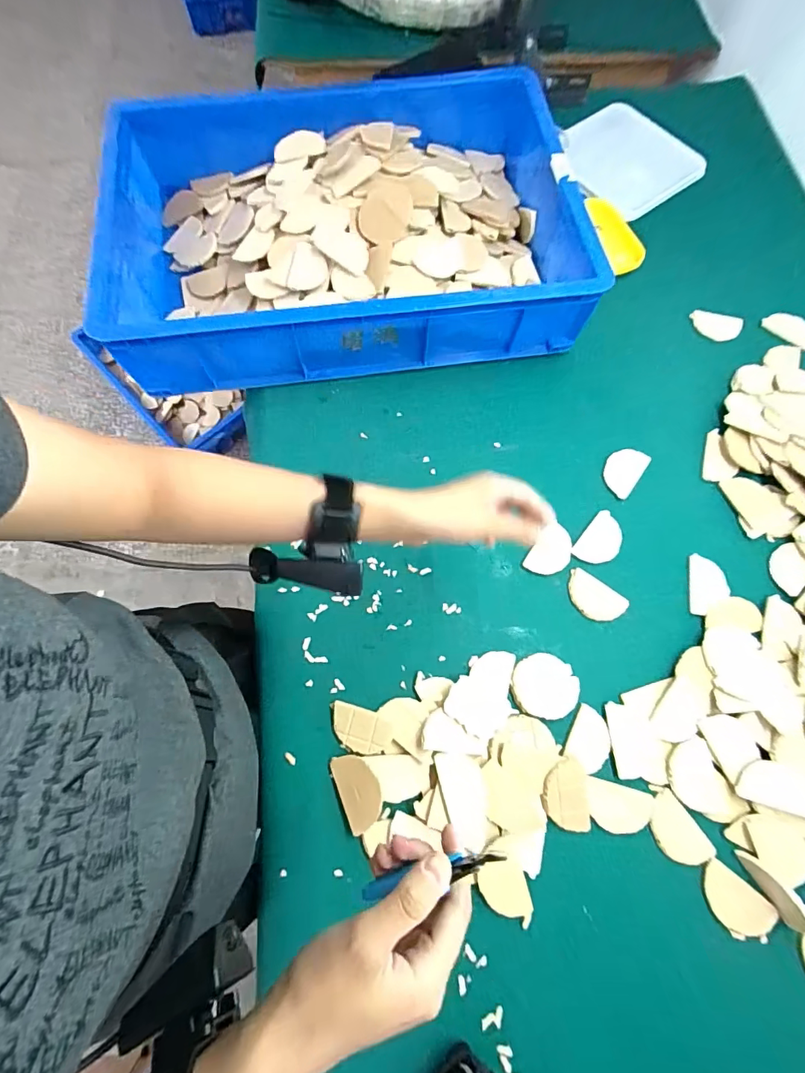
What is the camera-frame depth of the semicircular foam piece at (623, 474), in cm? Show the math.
Edge pixels: (642, 452), (614, 496)
Actual size across the line of sight ≈ 6.7 cm
Size in pixels = √((642 - 614)² + (496 - 452)²) = 52 px
Focal length ≈ 450 px
Distance from the camera = focal length × actual size / size in pixels = 450 × 6.7 / 52 = 58.0 cm
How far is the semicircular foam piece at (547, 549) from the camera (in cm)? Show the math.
Edge pixels: (564, 528), (532, 573)
Actual size across the line of sight ≈ 6.6 cm
Size in pixels = √((564 - 532)² + (573 - 528)²) = 55 px
Distance from the camera = focal length × actual size / size in pixels = 450 × 6.6 / 55 = 54.0 cm
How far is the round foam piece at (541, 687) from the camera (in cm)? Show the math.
Edge pixels: (510, 685), (580, 685)
Actual size across the line of sight ≈ 7.6 cm
Size in pixels = 580 - 510 = 70 px
Distance from the camera = focal length × actual size / size in pixels = 450 × 7.6 / 70 = 48.9 cm
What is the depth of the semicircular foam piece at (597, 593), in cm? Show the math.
Edge pixels: (570, 572), (626, 611)
Actual size across the line of sight ≈ 7.9 cm
Size in pixels = √((626 - 570)² + (611 - 572)²) = 68 px
Distance from the camera = focal length × actual size / size in pixels = 450 × 7.9 / 68 = 52.3 cm
